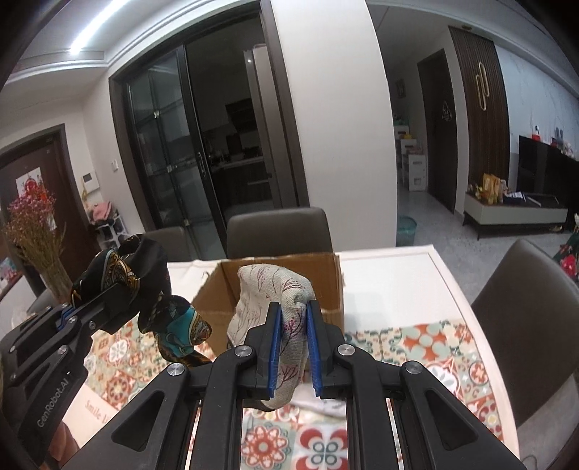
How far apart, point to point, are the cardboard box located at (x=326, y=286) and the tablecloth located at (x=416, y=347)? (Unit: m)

About 0.215 metres

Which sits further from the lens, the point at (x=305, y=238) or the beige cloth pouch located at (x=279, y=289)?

The point at (x=305, y=238)

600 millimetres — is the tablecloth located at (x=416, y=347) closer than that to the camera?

Yes

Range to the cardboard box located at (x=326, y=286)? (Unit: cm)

About 42.0 centimetres

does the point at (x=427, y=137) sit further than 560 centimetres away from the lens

No

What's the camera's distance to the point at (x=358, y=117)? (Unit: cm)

About 111.9 centimetres

